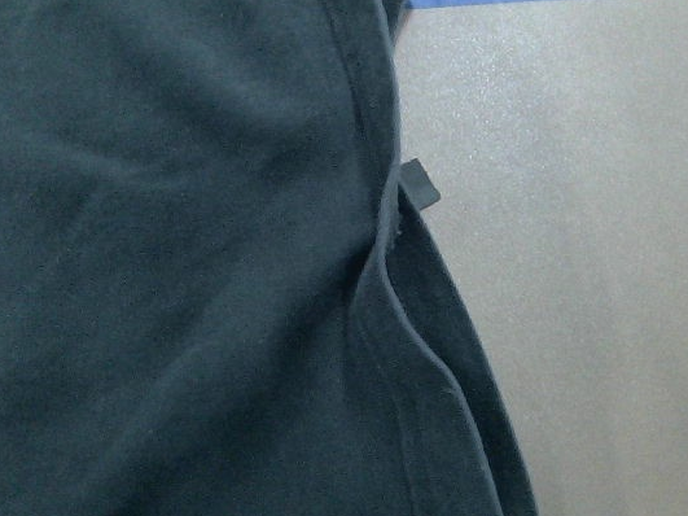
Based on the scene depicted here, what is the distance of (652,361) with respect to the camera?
0.176 meters

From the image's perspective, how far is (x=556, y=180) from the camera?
198mm

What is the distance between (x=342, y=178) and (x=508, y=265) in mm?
60

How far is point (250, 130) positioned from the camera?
0.603 feet

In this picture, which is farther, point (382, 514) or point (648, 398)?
point (648, 398)

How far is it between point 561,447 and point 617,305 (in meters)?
0.048

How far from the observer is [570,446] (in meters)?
0.169

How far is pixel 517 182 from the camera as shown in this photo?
0.198 metres

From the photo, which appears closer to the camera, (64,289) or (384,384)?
(384,384)

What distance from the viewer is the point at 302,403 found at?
161mm

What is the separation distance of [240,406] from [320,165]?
7.2 centimetres

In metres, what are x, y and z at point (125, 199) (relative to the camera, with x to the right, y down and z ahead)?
(-0.066, -0.018, 0.185)

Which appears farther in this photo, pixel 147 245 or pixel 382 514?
pixel 147 245

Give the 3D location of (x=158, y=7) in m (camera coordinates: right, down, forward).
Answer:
(-0.062, -0.084, 0.205)

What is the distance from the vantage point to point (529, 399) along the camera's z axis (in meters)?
0.174

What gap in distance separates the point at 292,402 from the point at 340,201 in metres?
0.057

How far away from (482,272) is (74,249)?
12.4 centimetres

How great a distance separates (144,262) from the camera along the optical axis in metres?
0.179

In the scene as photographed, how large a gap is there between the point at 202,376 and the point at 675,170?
0.165 metres

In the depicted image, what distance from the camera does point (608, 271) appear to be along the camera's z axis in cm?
18.6

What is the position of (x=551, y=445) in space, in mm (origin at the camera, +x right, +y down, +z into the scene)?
(60, 54, 169)
